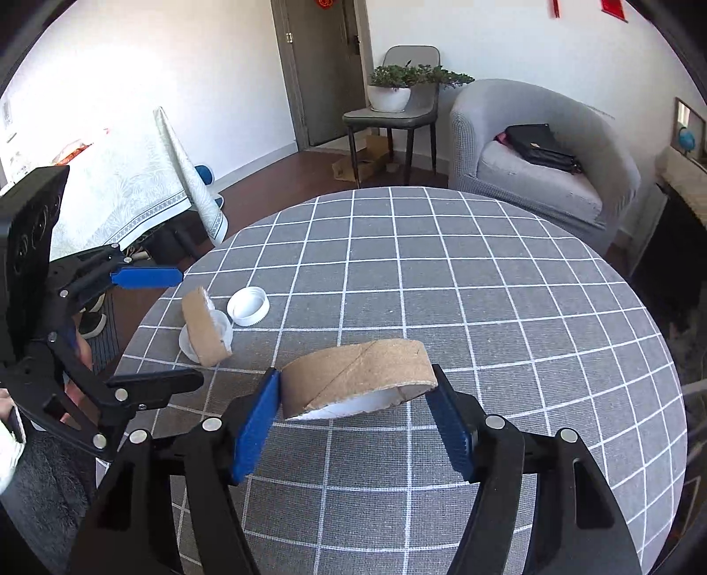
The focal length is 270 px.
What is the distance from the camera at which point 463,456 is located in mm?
67

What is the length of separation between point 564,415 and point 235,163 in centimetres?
226.4

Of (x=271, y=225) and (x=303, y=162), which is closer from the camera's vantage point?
(x=271, y=225)

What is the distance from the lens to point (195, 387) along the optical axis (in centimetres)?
12.4

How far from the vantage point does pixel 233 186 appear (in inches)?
70.39

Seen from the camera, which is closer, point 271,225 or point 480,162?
point 271,225

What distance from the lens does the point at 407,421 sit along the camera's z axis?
128 millimetres

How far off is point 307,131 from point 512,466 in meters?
2.555

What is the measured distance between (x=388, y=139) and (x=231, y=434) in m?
1.748

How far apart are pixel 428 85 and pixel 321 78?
133.6cm

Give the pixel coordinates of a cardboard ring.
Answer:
[358,369]

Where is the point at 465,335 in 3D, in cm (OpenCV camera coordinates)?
(7.0, 2.3, 15.8)

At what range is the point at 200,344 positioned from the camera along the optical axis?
0.469ft

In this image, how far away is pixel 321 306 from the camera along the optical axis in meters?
0.187

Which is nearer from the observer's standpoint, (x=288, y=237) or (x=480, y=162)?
(x=288, y=237)

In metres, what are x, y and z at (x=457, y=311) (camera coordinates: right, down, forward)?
(0.069, 0.009, 0.172)

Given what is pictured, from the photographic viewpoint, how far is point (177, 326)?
188 millimetres

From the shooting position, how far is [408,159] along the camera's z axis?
1.124 metres
